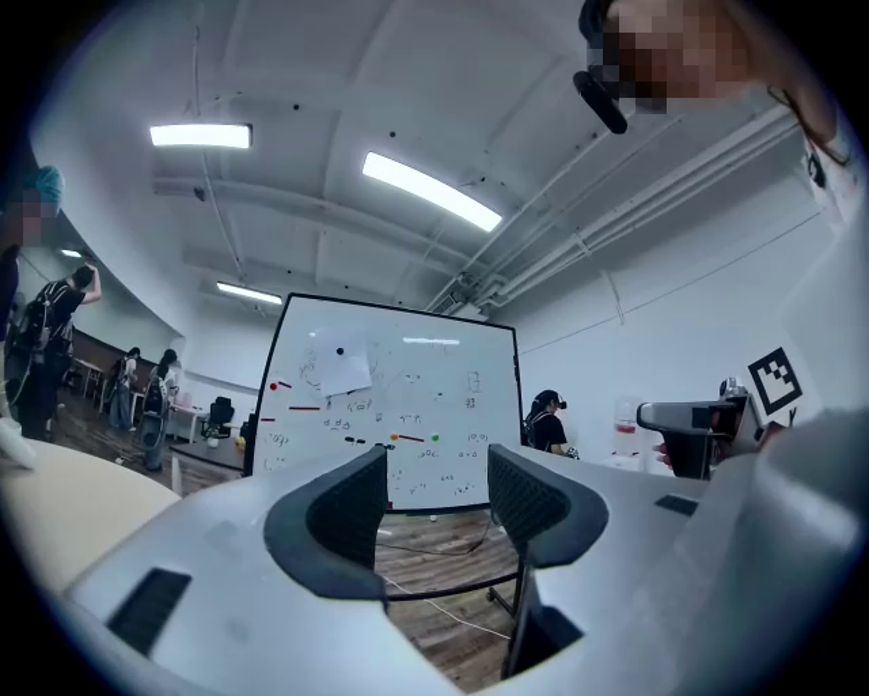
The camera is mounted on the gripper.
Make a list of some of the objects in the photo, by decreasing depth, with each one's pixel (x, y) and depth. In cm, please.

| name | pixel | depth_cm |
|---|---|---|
| rectangular ceiling light | [376, 166] | 119.9 |
| white whiteboard | [444, 390] | 90.4 |
| white paper sheet | [342, 366] | 82.4 |

